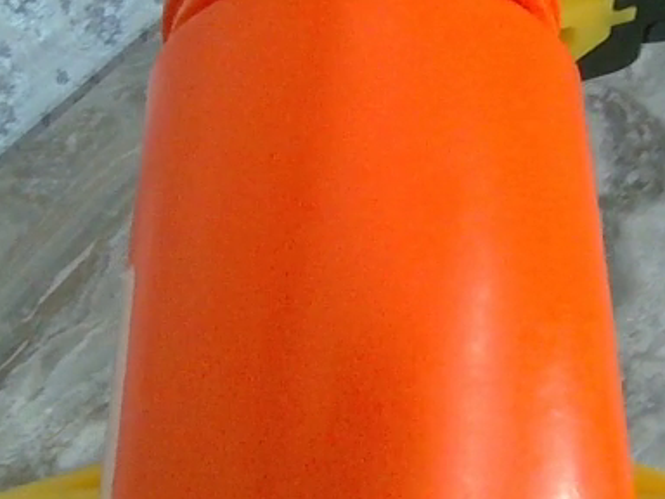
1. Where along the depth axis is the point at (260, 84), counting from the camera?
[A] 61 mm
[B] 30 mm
[A] 61 mm
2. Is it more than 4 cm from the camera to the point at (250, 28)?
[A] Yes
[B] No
[A] Yes
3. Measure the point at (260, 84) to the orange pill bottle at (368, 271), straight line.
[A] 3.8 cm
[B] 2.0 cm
[B] 2.0 cm
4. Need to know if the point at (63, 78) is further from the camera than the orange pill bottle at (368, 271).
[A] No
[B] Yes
[B] Yes
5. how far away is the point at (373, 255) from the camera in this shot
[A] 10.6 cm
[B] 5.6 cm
[B] 5.6 cm
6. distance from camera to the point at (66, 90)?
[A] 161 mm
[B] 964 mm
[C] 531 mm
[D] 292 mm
[C] 531 mm
